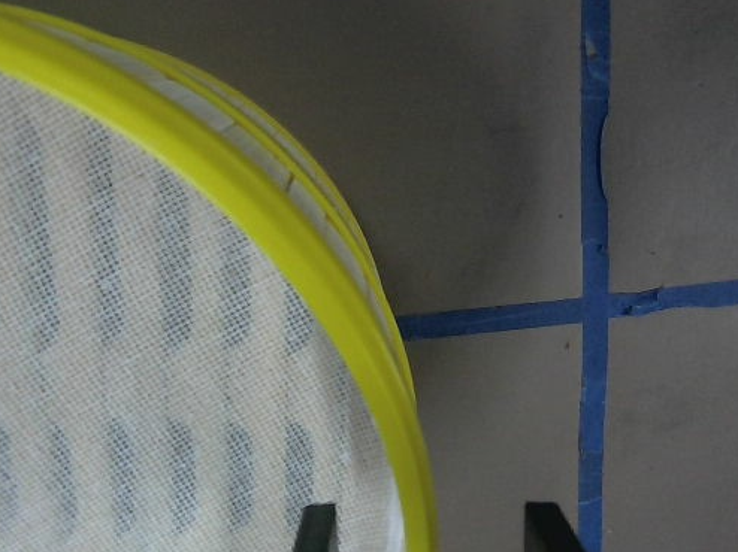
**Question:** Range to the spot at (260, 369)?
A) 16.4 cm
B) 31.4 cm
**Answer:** A

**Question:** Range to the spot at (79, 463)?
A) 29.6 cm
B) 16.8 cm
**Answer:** B

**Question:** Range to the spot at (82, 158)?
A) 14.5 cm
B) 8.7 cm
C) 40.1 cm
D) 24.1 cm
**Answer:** A

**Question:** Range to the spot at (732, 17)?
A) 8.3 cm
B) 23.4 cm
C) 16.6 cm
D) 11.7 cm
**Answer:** B

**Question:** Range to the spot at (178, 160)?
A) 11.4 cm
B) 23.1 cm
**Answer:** A

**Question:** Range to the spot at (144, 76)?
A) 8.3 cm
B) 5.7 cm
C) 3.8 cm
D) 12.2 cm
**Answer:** D

